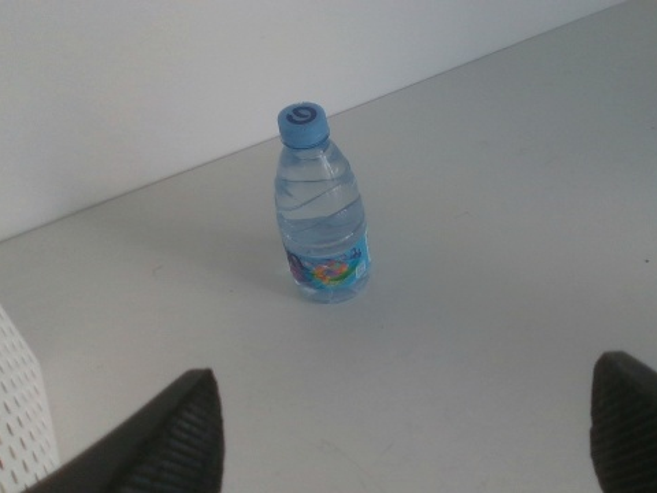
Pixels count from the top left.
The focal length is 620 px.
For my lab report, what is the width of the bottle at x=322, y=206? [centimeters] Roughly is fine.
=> Probably around 6 centimeters.
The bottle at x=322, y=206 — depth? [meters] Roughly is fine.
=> Roughly 0.41 meters from the viewpoint.
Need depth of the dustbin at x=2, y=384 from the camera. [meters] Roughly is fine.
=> Around 0.39 meters.
